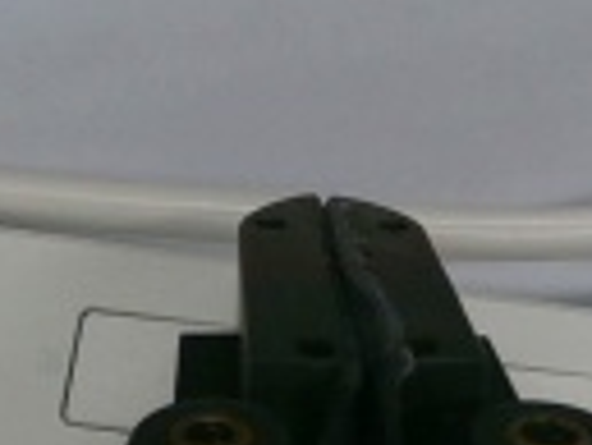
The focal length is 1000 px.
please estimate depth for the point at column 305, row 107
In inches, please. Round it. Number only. 6
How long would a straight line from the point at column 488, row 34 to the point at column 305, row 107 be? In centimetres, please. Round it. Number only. 3
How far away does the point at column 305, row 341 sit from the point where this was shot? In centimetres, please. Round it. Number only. 8
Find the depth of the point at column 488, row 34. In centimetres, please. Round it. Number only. 17
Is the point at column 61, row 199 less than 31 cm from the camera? yes
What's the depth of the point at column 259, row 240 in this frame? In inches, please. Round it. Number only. 4
